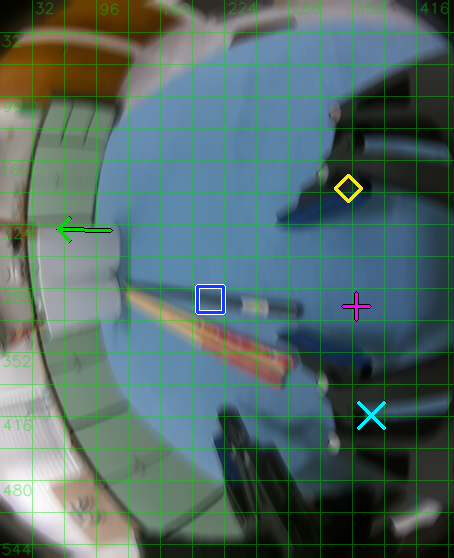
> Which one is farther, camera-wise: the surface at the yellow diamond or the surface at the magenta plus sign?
surface at the magenta plus sign
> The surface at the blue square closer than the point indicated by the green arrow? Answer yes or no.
yes
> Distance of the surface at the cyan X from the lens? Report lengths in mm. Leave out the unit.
98
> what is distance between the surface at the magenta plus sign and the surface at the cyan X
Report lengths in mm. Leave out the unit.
81
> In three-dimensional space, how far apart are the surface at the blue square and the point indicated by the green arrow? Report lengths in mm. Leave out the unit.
214
